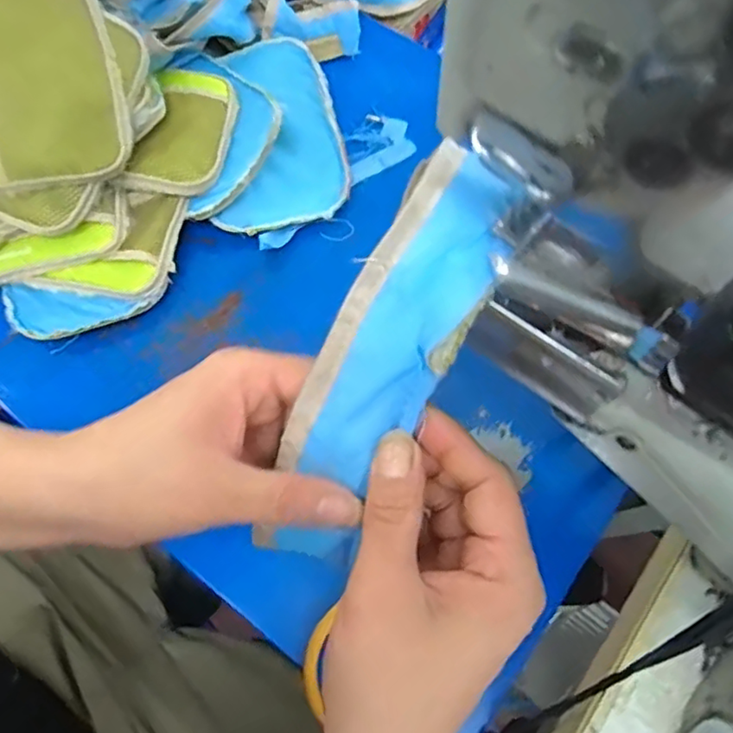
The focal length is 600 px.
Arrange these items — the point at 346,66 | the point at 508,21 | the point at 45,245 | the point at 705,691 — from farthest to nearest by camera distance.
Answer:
the point at 346,66, the point at 45,245, the point at 705,691, the point at 508,21

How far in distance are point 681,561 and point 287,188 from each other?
43.7 cm

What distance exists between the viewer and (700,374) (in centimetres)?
17.1

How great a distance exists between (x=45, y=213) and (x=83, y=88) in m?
0.106

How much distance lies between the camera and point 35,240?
0.512m

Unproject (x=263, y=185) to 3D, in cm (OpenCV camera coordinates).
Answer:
(-9.5, -16.7, 55.1)

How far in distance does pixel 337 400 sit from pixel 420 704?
0.116m

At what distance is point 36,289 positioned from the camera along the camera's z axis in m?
0.527

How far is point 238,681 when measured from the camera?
0.497 metres

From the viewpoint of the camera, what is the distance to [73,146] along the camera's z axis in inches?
18.84

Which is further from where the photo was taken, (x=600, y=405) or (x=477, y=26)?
(x=600, y=405)

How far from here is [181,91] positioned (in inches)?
21.96

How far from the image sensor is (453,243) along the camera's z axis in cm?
25.2

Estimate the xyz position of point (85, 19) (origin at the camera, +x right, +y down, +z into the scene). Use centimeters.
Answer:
(-22.8, -28.1, 48.4)

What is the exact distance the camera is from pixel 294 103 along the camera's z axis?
0.571 metres

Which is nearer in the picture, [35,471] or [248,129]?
[35,471]

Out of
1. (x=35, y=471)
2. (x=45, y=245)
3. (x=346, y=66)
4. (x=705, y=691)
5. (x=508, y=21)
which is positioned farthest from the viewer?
(x=346, y=66)

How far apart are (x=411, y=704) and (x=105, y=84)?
1.634 ft

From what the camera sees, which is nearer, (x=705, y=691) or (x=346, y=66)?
(x=705, y=691)

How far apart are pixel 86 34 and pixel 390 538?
483 mm

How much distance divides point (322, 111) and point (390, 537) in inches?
18.79

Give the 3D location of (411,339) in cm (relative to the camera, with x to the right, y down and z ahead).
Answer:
(1.8, -1.1, 24.3)

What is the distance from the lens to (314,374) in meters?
0.254
